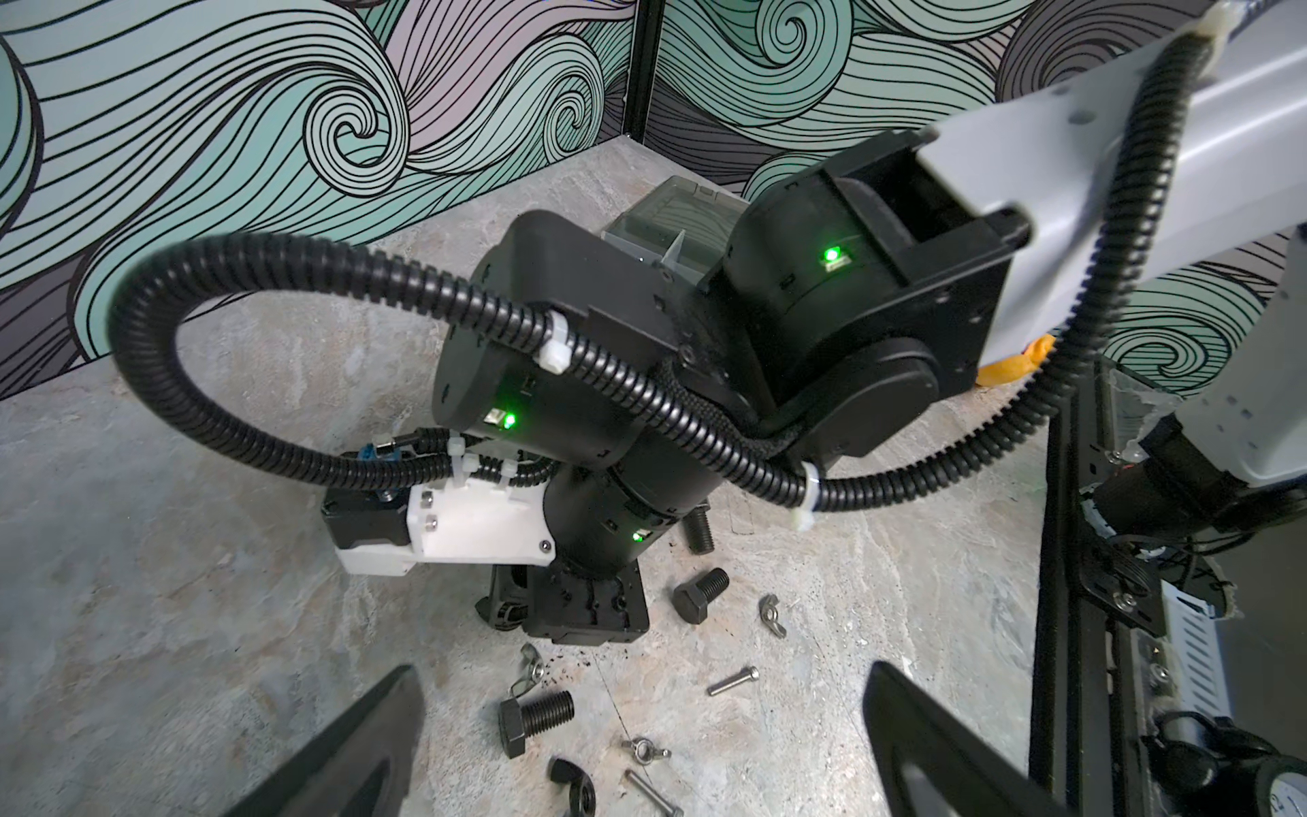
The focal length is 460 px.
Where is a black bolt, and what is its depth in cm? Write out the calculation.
Location: (691, 597)
Edge pixels: (682, 617), (714, 568)
Span in the image = √((714 - 682)² + (617 - 568)²) = 59 px
Physical span ≈ 4.0 cm
Distance = focal length × physical span / span in the image = 460 × 4.0 / 59 = 31.2 cm
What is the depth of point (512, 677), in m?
0.282
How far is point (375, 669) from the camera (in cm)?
27.2
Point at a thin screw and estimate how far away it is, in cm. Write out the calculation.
Location: (746, 673)
Edge pixels: (707, 689), (758, 670)
Span in the image = √((758 - 707)² + (689 - 670)²) = 54 px
Physical span ≈ 3.6 cm
Distance = focal length × physical span / span in the image = 460 × 3.6 / 54 = 30.7 cm
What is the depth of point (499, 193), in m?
0.595
